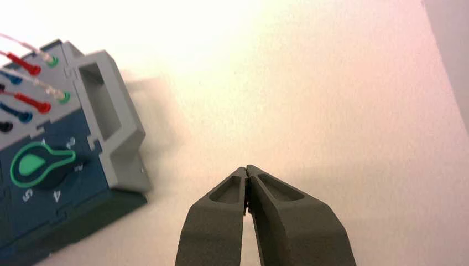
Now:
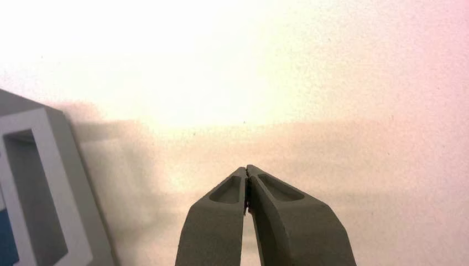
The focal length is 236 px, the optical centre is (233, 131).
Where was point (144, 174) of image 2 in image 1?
[164, 112]
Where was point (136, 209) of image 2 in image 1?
[159, 136]
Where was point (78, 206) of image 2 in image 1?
[127, 103]
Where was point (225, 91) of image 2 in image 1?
[222, 53]
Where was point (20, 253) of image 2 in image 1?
[91, 130]
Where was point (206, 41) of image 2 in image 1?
[207, 23]
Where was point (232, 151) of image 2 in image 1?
[228, 91]
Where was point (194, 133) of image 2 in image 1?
[200, 82]
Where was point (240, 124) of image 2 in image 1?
[234, 74]
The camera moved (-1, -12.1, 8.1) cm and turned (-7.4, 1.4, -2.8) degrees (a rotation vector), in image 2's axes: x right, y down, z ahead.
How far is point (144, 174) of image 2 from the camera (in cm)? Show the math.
In image 1: (164, 112)
Lens distortion: small
With the camera's turn undone = (164, 112) rotated by (7.4, -1.4, 2.8) degrees = (158, 77)
Disparity in y = 77 − 174 = -97 px
Pixels from centre = 77 − 131 = -54 px
Depth = (focal length × move down − pixels from centre × move ahead) ÷ disparity = (236 × (-12.1) − (-54) × 8.1) ÷ (-97) = (-2855.6 − (-437.4)) ÷ (-97) = -2418.2 ÷ (-97) = 24.9 cm
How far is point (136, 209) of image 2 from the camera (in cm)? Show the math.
In image 1: (159, 136)
Lens distortion: small
With the camera's turn undone = (159, 136) rotated by (7.4, -1.4, 2.8) degrees = (153, 102)
Disparity in y = 102 − 209 = -107 px
Pixels from centre = 102 − 131 = -29 px
Depth = (focal length × move down − pixels from centre × move ahead) ÷ disparity = (236 × (-12.1) − (-29) × 8.1) ÷ (-107) = (-2855.6 − (-234.9)) ÷ (-107) = -2620.7 ÷ (-107) = 24.5 cm
